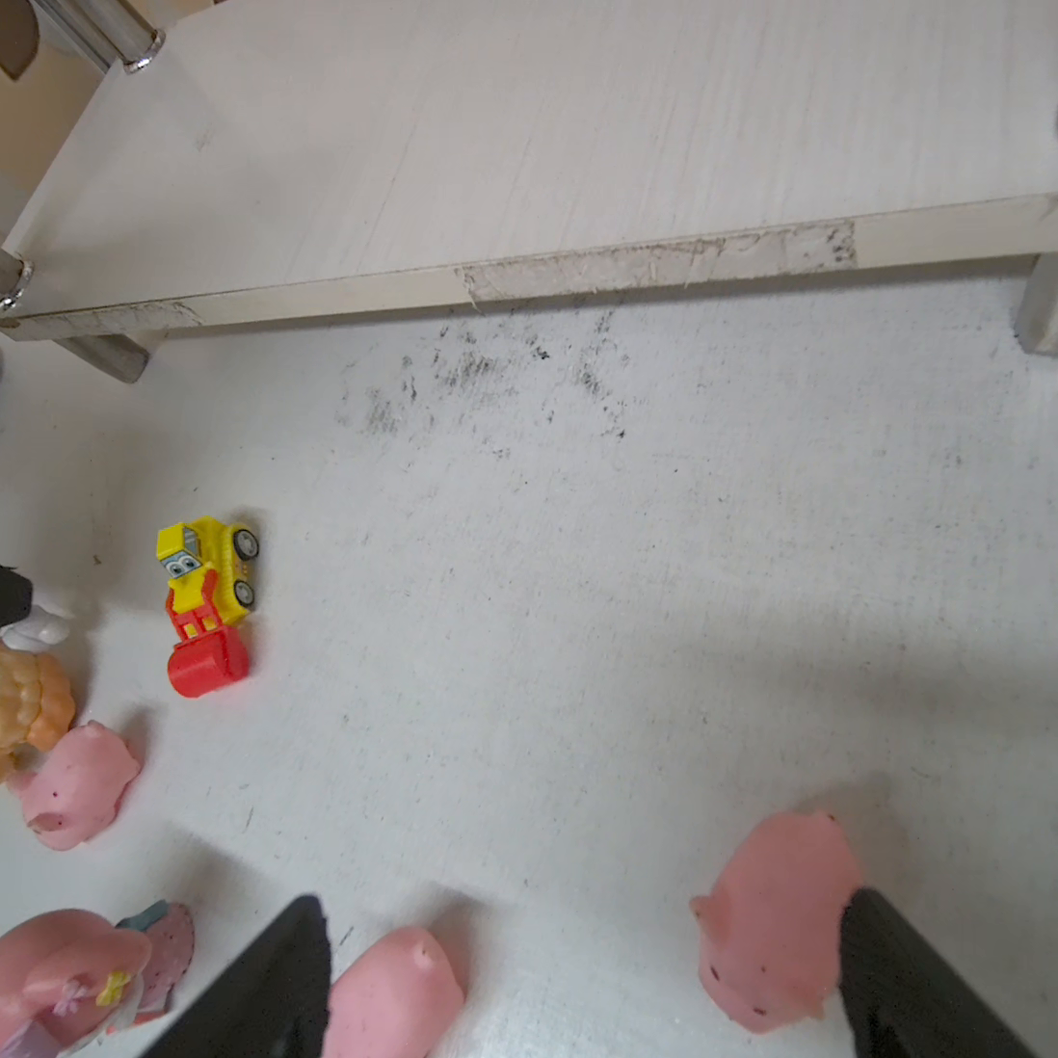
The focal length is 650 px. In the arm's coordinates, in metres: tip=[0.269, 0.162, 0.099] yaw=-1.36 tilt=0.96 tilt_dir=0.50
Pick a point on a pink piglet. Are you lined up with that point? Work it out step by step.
Pink piglet: pixel (391, 1011)
Spot straight below the gripper: (682, 922)
Gap right in the picture ≈ -0.083 m
Gap up in the picture ≈ -0.022 m
Picture right, in the arm's axes = (cos(yaw), sin(yaw)) = (cos(-1.36), sin(-1.36)) = (0.209, -0.978)
Picture up, in the arm's axes = (-sin(yaw), cos(yaw)) = (0.978, 0.209)
Move = gap right · picture right + gap up · picture up = -0.083 · (0.209, -0.978) + (-0.022) · (0.978, 0.209) = (-0.039, 0.077) m
Goal = tip + move = (0.269, 0.162) + (-0.039, 0.077) = (0.230, 0.239) m
Length of the move = √((-0.039)² + 0.077²) = 0.086 m
Lined up (within 0.02 m)? 0.086 ≥ 0.02, so no
